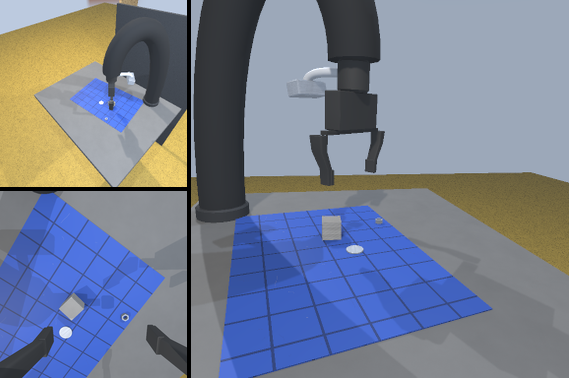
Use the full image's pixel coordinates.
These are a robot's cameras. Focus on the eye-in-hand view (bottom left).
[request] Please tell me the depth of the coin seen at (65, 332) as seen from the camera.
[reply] About 233 millimetres.
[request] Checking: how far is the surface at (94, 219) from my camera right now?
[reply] About 201 millimetres.
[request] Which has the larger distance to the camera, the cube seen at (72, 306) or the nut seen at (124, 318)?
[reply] The nut.
